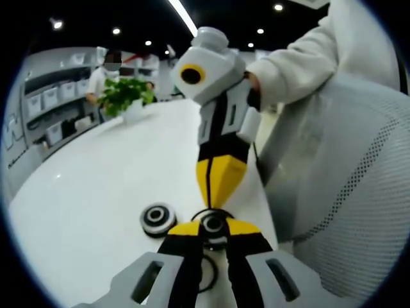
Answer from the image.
Pixel <92, 147> lies at a distance from the wheel @ <213, 223> of about five hundred eighty millimetres.
The range from the camera to the wheel @ <213, 223> is one hundred twenty-two millimetres.
Relative to the camera, pixel <101, 127> sits at a depth of seven hundred sixty-one millimetres.
The range from the camera to pixel <255, 54> is three thousand eight hundred thirty-eight millimetres.
